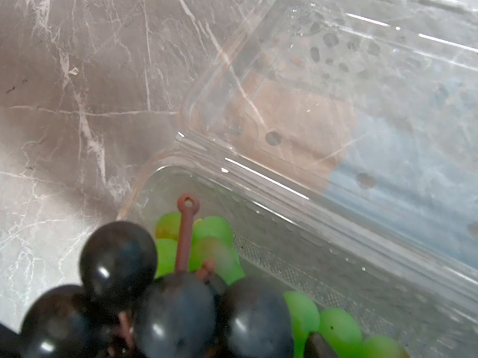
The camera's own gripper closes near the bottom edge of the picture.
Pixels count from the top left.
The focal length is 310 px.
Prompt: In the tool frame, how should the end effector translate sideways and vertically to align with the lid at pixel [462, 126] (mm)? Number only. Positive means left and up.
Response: (-127, 38)

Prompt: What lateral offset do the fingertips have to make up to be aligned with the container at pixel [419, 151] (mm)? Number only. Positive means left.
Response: -107

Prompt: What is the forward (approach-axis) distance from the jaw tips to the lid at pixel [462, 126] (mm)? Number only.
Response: 91

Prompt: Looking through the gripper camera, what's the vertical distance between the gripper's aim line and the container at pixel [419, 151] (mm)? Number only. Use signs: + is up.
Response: 26

